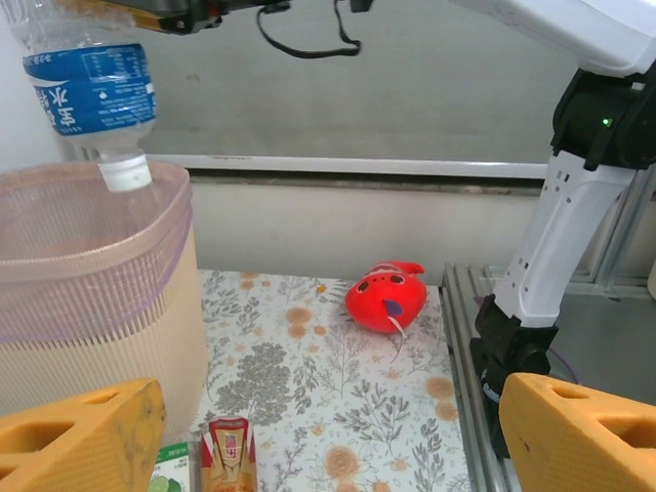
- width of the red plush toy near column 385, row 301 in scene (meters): 0.102
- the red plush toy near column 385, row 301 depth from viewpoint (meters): 0.620
